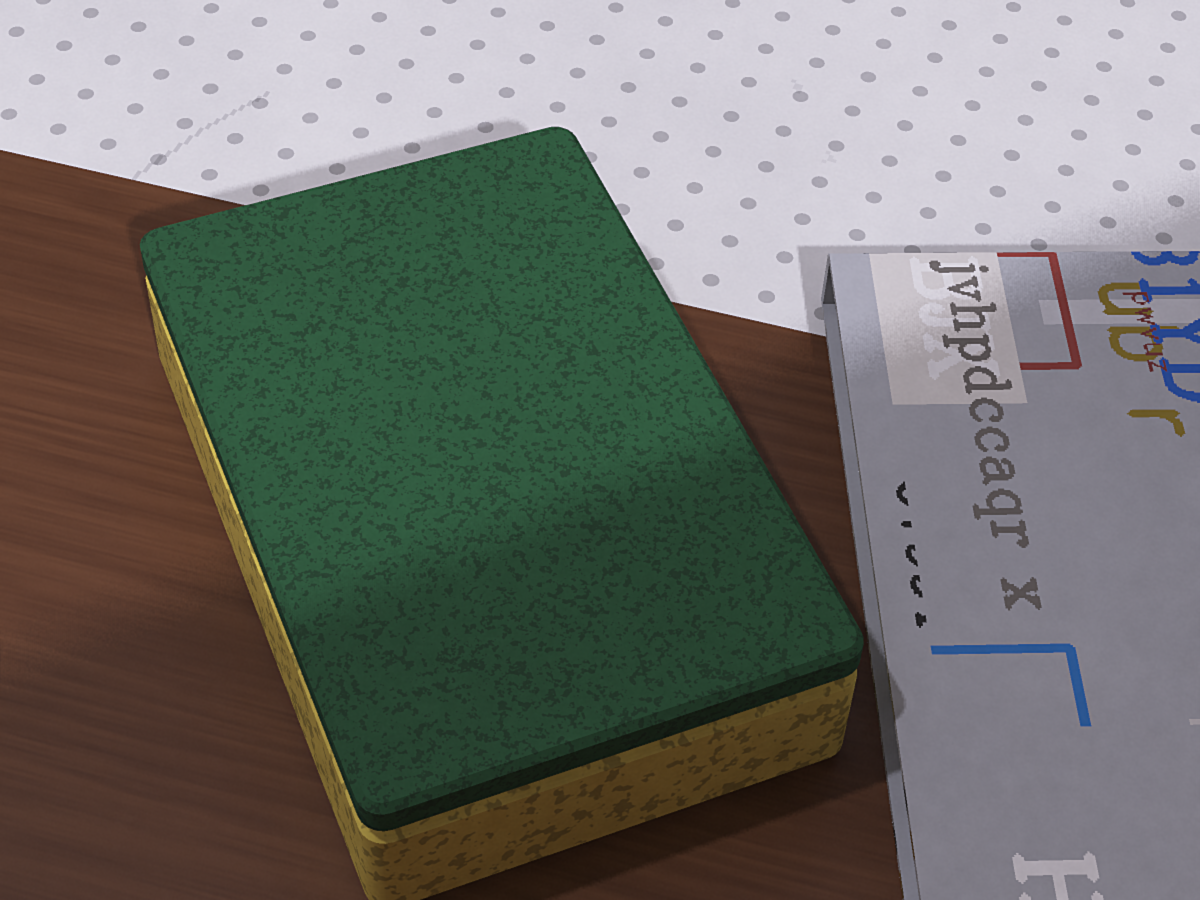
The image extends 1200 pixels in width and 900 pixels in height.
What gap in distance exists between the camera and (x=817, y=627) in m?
0.292

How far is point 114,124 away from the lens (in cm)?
38.5

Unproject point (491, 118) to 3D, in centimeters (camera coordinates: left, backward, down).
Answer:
(1.8, -38.9, -5.6)

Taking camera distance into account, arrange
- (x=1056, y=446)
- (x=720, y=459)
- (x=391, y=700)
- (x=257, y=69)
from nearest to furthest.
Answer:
(x=391, y=700)
(x=720, y=459)
(x=1056, y=446)
(x=257, y=69)

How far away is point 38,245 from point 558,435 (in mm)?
105

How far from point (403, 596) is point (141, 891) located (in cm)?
5.1

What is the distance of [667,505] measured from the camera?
304mm

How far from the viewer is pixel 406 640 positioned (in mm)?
289

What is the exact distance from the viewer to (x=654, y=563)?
0.298m

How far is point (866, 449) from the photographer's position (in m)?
0.331

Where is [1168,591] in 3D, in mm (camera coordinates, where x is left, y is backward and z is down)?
(-78, -316, 19)

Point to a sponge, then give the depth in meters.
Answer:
(493,511), 0.302 meters

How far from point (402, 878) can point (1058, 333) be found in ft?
0.431

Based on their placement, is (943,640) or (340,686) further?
(943,640)

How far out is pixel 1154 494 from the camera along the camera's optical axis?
0.327m

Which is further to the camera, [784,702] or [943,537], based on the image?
[943,537]

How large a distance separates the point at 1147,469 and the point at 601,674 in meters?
0.093

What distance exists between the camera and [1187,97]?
1.305 ft
